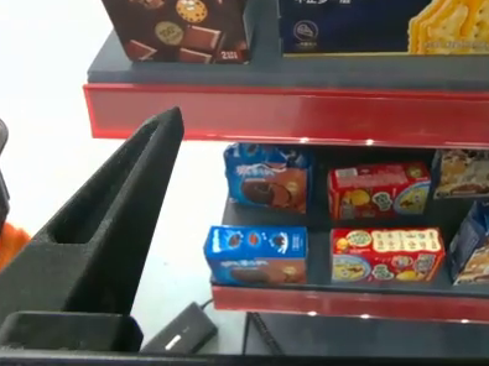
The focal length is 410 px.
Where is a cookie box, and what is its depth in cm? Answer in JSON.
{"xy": [393, 254], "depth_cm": 52.5}
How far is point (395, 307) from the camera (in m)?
0.580
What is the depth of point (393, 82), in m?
0.274
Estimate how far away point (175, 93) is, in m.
0.285
